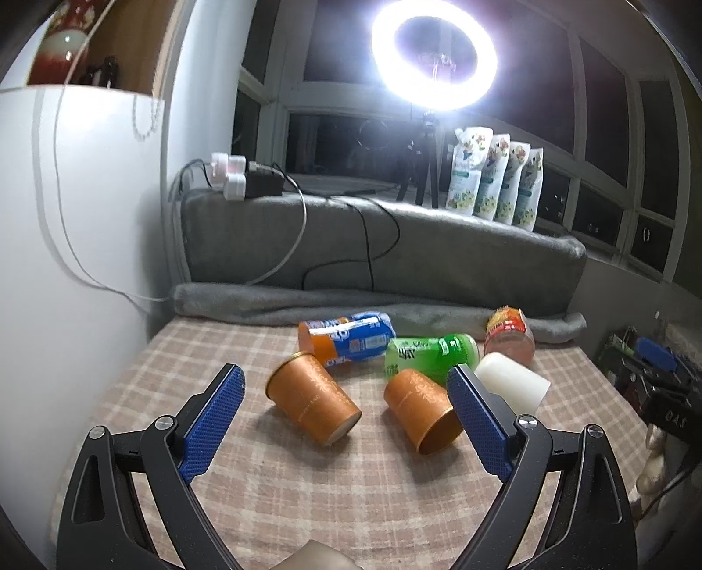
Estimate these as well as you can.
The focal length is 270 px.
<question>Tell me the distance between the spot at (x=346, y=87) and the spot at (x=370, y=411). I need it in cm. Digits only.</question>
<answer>114.9</answer>
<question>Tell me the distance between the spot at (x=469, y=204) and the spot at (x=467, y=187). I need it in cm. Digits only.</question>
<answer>4.0</answer>
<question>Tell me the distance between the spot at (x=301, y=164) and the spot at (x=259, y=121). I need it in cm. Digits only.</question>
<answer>27.5</answer>
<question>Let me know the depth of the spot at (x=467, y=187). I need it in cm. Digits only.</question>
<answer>54.6</answer>
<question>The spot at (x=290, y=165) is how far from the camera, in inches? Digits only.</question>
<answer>42.7</answer>
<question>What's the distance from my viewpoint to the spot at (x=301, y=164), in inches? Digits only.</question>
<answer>42.7</answer>
